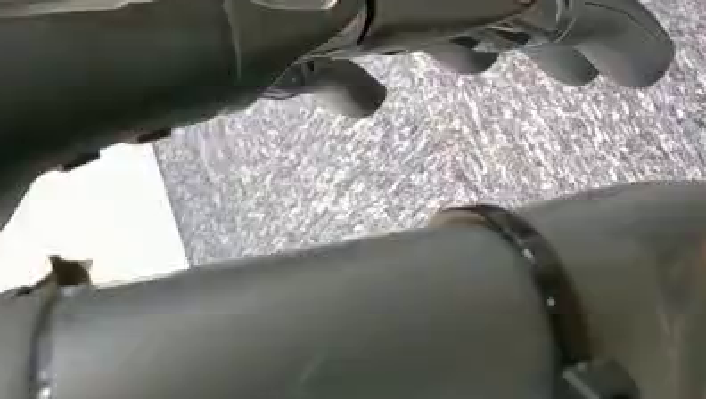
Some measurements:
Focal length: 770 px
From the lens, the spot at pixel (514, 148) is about 73.7 cm away.
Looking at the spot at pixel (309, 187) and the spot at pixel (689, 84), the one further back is the spot at pixel (309, 187).
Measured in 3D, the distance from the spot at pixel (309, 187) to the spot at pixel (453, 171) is 26.3 cm.
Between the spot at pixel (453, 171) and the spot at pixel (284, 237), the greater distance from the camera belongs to the spot at pixel (284, 237).
